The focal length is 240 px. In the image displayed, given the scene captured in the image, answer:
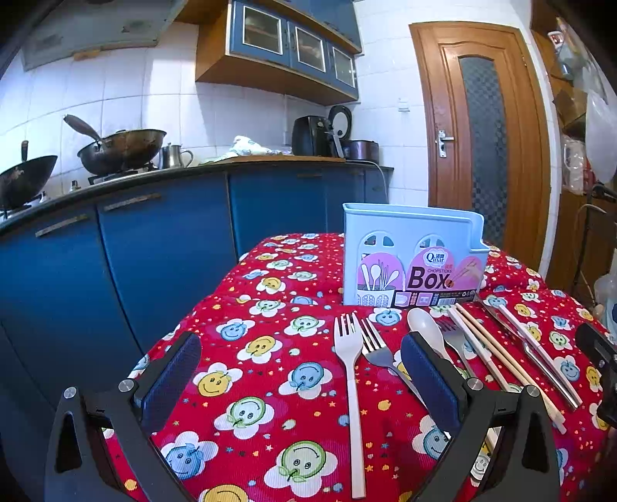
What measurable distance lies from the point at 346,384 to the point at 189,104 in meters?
1.273

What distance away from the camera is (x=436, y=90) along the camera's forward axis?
1035 millimetres

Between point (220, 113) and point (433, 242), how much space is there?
1241 mm

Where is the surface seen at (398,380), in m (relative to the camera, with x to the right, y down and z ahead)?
(0.073, 0.090, 0.158)

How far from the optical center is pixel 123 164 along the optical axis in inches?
21.15

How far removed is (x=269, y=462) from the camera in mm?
103

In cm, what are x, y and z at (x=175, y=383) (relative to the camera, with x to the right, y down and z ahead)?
(-5.1, 4.8, 7.7)

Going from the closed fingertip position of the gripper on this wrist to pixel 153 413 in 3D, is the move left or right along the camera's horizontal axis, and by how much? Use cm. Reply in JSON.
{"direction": "left", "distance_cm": 5.1}

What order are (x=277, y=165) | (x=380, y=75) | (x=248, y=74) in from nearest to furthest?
1. (x=277, y=165)
2. (x=248, y=74)
3. (x=380, y=75)

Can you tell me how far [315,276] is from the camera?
1.166 feet

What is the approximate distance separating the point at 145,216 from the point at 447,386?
0.618 metres

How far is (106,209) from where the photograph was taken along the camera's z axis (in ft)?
1.285

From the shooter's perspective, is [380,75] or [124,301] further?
[380,75]

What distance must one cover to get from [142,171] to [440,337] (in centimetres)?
91.1

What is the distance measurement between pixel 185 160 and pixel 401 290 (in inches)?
40.17

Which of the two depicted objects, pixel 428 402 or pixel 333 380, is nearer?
pixel 428 402

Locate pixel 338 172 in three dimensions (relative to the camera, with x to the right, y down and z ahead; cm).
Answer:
(16.2, -42.2, 103.3)

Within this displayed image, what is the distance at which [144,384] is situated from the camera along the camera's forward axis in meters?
0.062

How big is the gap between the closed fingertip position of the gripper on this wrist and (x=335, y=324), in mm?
97

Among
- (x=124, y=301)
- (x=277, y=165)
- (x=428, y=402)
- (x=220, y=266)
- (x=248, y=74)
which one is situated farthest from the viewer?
(x=248, y=74)

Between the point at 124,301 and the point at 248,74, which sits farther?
the point at 248,74

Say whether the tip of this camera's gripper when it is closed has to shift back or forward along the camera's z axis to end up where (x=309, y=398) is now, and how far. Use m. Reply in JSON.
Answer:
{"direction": "forward", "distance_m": 0.021}

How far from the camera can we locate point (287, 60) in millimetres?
874

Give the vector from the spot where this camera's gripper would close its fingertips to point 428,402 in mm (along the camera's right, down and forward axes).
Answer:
(50, 20, -57)

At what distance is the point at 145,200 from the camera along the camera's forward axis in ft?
1.537

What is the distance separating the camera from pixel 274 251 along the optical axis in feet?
1.480

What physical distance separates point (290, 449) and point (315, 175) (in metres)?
0.929
